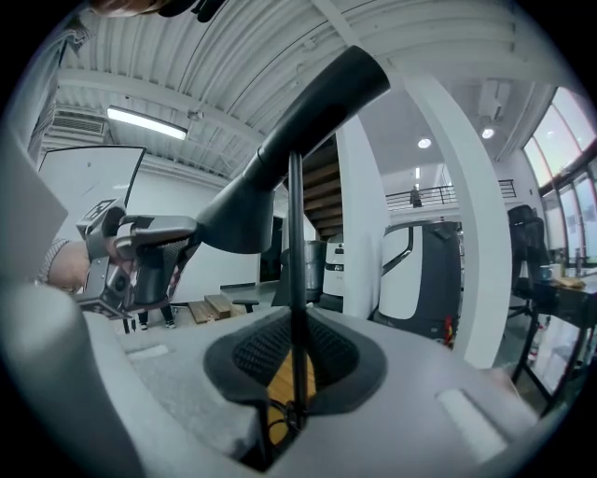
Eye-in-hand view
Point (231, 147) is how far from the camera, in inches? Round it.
I'd say 84 inches.

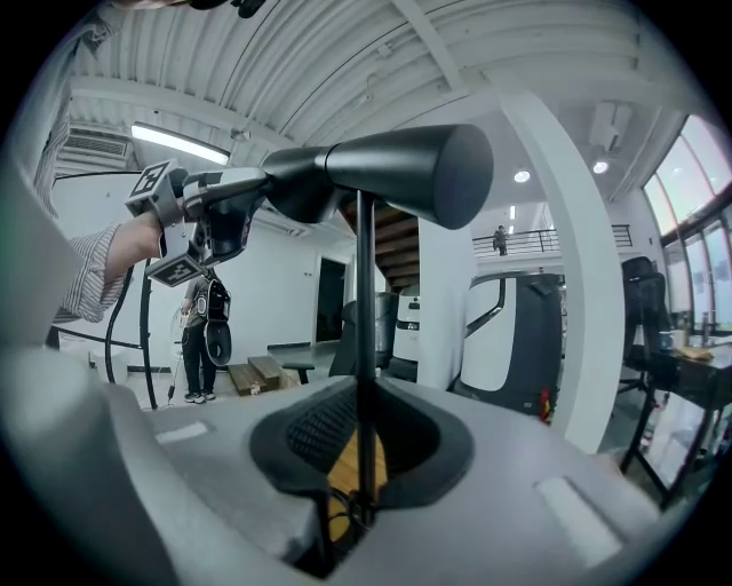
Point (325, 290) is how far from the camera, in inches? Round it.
I'd say 158 inches.

